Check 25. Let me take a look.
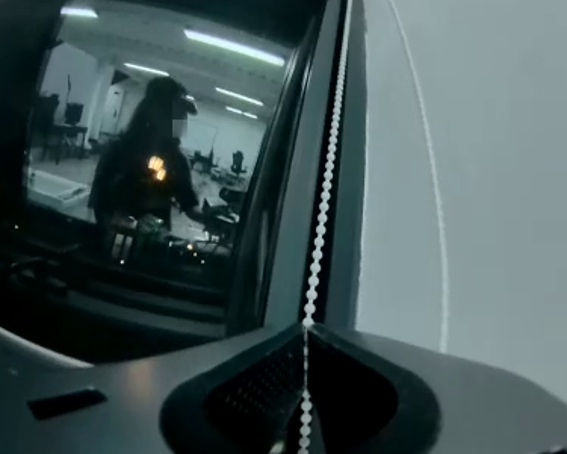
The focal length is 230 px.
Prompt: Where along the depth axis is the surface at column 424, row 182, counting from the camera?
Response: 0.14 m

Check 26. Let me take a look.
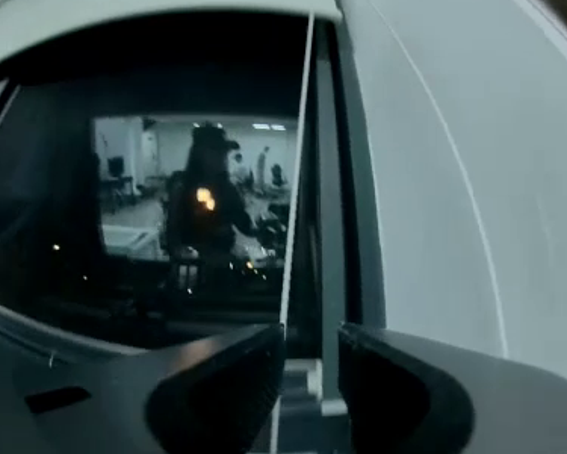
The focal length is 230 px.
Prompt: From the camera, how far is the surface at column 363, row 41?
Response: 0.31 m

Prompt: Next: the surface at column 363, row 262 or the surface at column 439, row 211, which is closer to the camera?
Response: the surface at column 439, row 211

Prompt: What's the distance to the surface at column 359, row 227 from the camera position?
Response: 0.26 m

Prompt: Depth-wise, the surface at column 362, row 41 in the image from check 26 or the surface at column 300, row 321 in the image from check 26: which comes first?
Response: the surface at column 300, row 321 in the image from check 26

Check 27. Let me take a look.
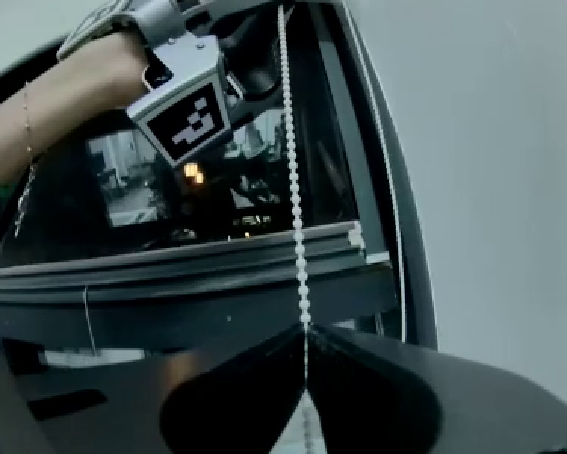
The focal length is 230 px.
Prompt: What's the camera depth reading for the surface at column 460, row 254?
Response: 0.20 m

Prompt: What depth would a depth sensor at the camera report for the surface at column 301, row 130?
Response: 0.31 m

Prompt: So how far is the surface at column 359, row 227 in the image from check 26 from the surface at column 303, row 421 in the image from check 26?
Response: 0.25 m

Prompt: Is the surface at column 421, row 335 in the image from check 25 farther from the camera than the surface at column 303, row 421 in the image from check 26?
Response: nope

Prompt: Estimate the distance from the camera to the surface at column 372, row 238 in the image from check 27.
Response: 0.28 m

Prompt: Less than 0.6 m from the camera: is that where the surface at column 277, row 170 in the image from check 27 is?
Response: yep

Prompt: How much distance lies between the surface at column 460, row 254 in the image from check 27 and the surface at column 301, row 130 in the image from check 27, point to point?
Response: 0.26 m

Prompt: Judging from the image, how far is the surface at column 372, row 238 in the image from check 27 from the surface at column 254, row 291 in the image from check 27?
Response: 0.16 m

